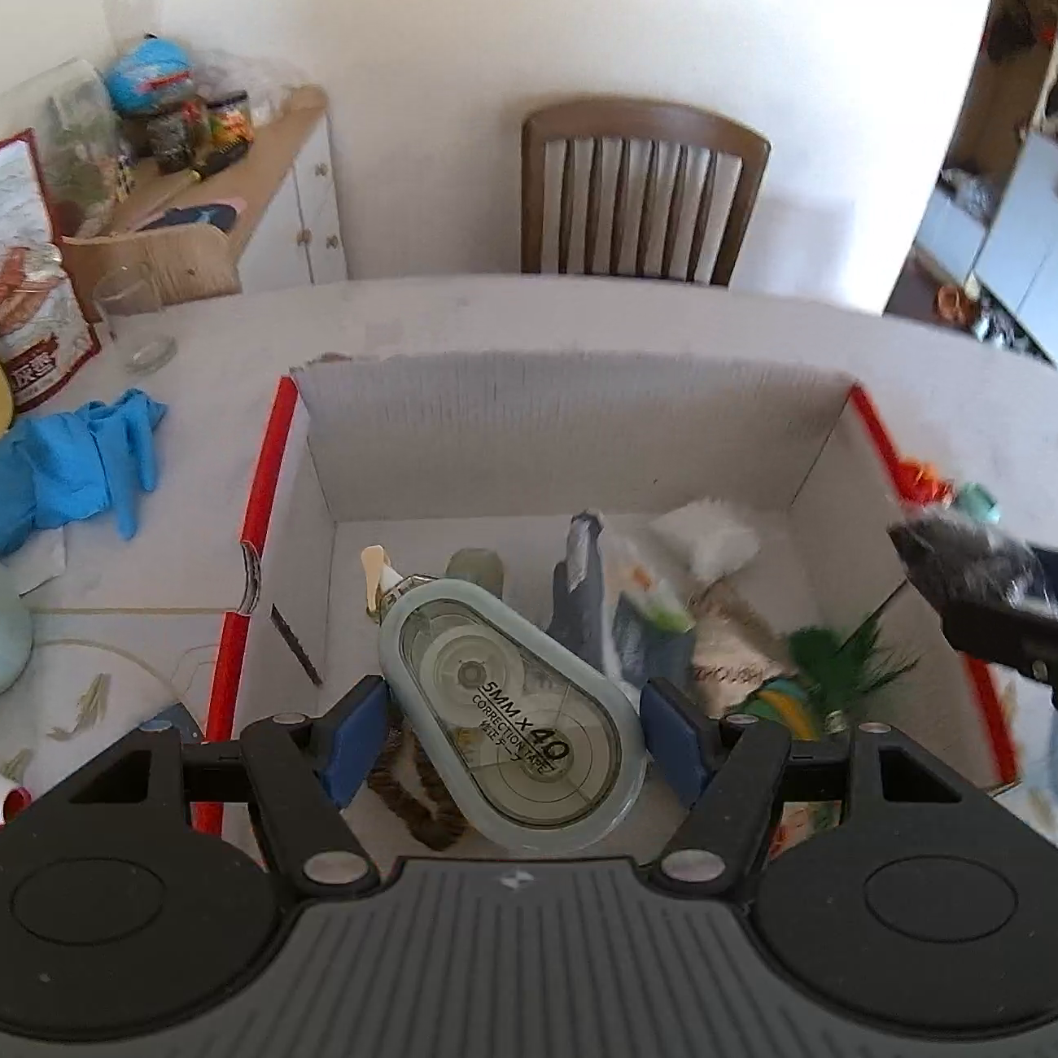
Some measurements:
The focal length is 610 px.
Prompt: Reading the scene left to right like a line of text, which comes first, the correction tape dispenser or the crumpled blue glove?
A) the crumpled blue glove
B) the correction tape dispenser
Response: A) the crumpled blue glove

Prompt: If I want a cropped picture showing the correction tape dispenser without the crumpled blue glove, should I cut from the left or right side?
A) left
B) right
Response: A) left

Prompt: Which of the correction tape dispenser or the crumpled blue glove would a ball rolled straight from the camera at constant speed hit first, if aimed at each in turn?
A) the crumpled blue glove
B) the correction tape dispenser
Response: B) the correction tape dispenser

